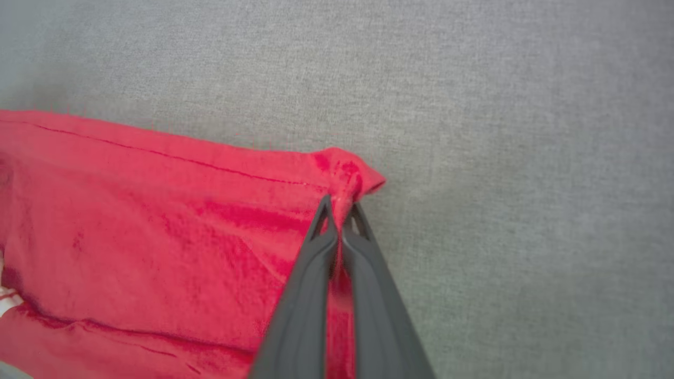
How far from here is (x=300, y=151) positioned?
16.6 cm

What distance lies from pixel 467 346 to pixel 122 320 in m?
0.23

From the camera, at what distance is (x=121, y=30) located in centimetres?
23.5

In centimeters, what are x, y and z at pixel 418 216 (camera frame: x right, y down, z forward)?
(4.7, 1.7, 14.6)

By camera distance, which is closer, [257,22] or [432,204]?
[432,204]

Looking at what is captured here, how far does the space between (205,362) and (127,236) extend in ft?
0.36

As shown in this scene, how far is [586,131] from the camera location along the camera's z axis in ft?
0.45

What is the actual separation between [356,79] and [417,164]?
7.0 cm

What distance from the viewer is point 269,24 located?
19.7 cm

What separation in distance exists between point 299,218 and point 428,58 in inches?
5.15

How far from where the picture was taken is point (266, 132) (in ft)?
0.57

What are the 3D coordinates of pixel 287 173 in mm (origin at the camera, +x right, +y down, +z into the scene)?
(-31, -8, 162)

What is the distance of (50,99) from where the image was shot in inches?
9.35

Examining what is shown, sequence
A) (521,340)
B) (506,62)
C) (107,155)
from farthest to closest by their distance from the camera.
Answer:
(107,155) > (506,62) > (521,340)

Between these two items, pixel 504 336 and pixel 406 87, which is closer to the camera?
pixel 504 336

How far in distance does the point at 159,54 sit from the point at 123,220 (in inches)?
5.60

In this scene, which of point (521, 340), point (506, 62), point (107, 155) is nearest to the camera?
point (521, 340)

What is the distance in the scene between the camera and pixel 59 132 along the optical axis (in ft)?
0.69

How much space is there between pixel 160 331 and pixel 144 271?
0.141 feet

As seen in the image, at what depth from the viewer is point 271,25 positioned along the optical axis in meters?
0.20

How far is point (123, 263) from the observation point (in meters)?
0.18

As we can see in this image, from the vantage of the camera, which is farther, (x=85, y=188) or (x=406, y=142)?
(x=85, y=188)

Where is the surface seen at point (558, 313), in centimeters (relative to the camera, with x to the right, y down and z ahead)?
(11.5, 6.6, 12.7)
